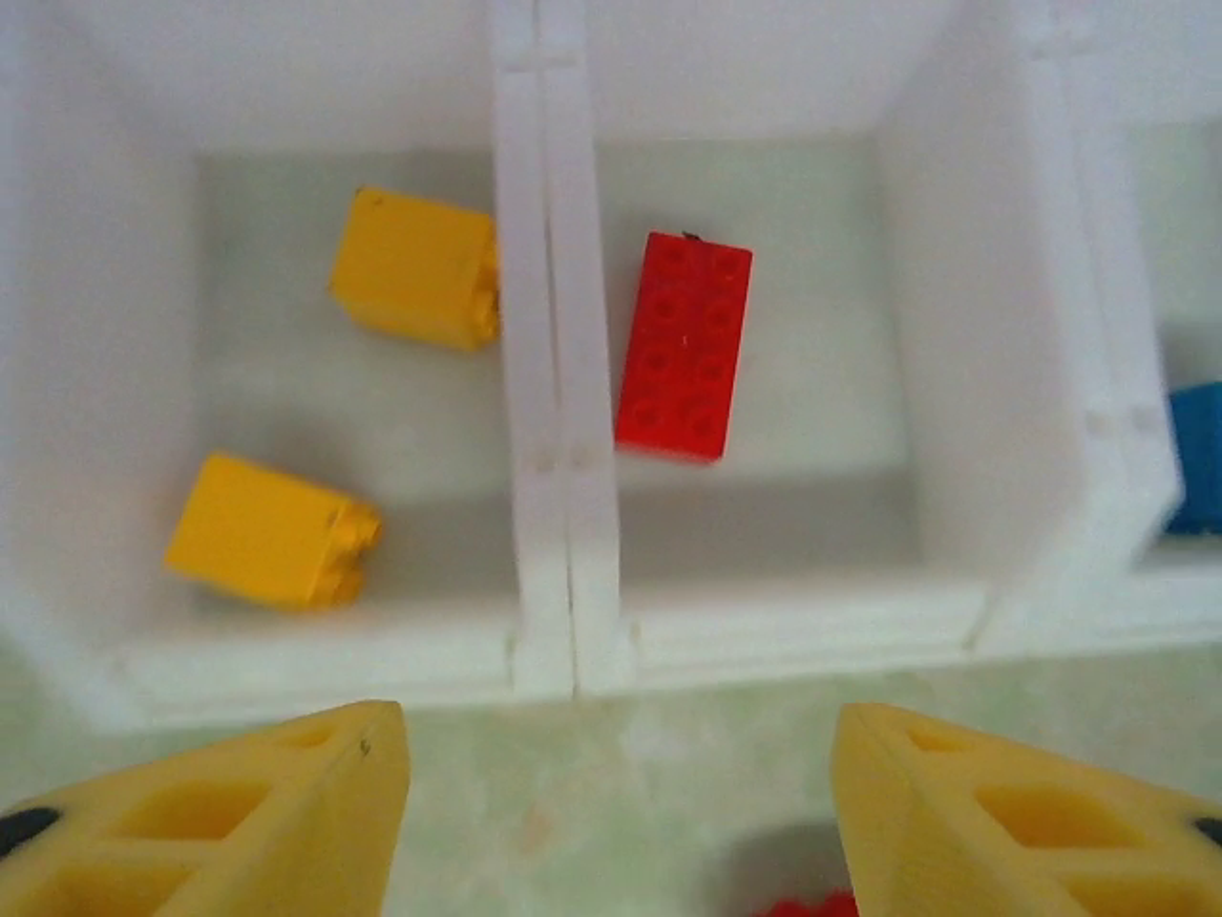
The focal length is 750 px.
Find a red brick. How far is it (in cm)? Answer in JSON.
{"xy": [682, 344], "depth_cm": 21.4}
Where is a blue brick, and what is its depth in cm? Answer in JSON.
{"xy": [1194, 457], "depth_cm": 21.9}
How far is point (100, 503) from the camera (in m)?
0.17
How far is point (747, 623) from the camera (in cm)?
18.5
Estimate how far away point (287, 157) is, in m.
0.24
